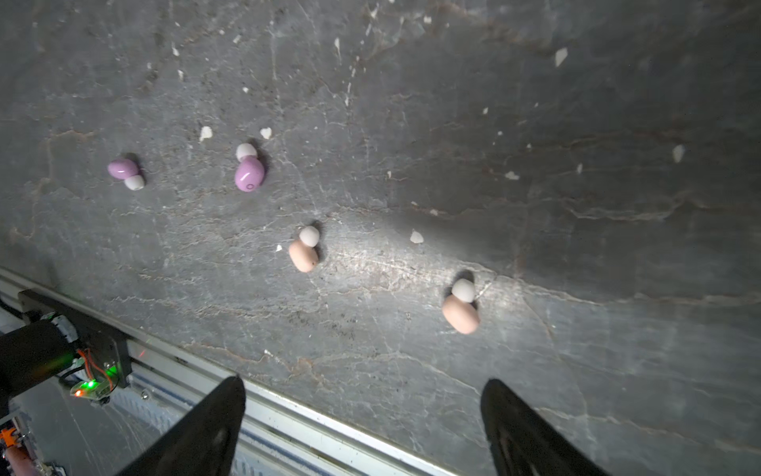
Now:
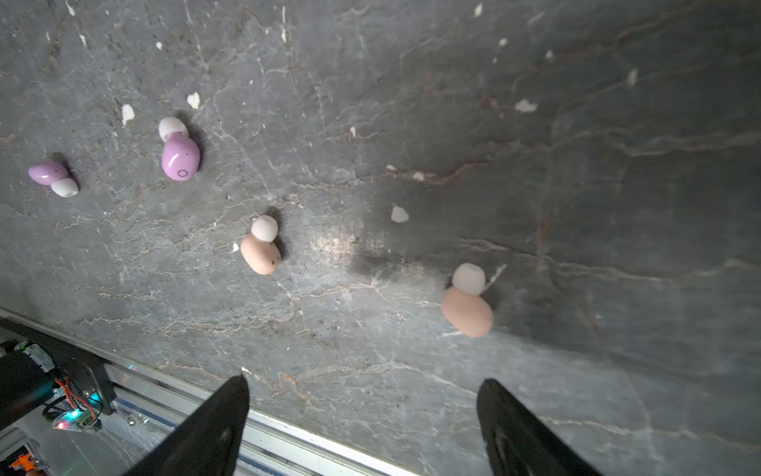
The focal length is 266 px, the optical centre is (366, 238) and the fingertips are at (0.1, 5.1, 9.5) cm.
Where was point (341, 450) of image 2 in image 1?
[342, 429]
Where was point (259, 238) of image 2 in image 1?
[305, 243]
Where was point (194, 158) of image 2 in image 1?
[261, 176]
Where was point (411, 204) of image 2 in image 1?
[426, 231]
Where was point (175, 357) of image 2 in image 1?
[202, 337]
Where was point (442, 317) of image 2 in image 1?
[441, 318]
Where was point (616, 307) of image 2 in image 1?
[566, 320]
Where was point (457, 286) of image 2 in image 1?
[455, 295]
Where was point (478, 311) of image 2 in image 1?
[469, 315]
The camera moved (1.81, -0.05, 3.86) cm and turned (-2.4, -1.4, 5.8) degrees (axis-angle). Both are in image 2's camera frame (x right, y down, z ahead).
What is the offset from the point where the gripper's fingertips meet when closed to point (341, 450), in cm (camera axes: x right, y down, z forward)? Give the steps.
Match in image 1: (342, 429)
Lens distortion: small
Without the rotation = (342, 429) rotated by (2.4, 1.4, -5.8) degrees = (367, 413)
Disparity in y = 413 - 450 = -37 px
Pixels from centre = 413 - 238 = 175 px
Depth = (focal length · move down - pixels from centre · move ahead) / disparity = (266 · (-0.05) - 175 · 3.86) / (-37) = (-13.3 - 675.5) / (-37) = -688.8 / (-37) = 18.6 cm
Right of the camera ≈ -1.8 cm
Down from the camera ≈ 13.8 cm
Offset = (right, down, depth) - fingertips = (-1.8, 13.8, 18.6) - (0.1, 5.1, 9.5) = (-1.9, 8.7, 9.1) cm
Would closing now pinch that exact spot? no
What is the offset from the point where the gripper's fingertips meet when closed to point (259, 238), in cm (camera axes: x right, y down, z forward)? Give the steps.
Match in image 1: (305, 243)
Lens distortion: small
Without the rotation = (305, 243) rotated by (2.4, 1.4, -5.8) degrees = (312, 238)
Disparity in x = 312 - 259 = 53 px
Pixels from centre = 312 - 366 = -54 px
Depth = (focal length · move right - pixels from centre · move ahead) / disparity = (266 · 1.81 - (-54) · 3.86) / 53 = (481.46 - (-208.44)) / 53 = 689.9 / 53 = 13.0 cm
Right of the camera = (x - centre x) · depth / focal length = (259 - 366) · 13.0 / 266 = -5.2 cm
Down from the camera = (y - centre y) · depth / focal length = (238 - 238) · 13.0 / 266 = 0.0 cm
Offset = (right, down, depth) - fingertips = (-5.2, 0.0, 13.0) - (0.1, 5.1, 9.5) = (-5.3, -5.1, 3.5) cm
Would closing now pinch that exact spot? no
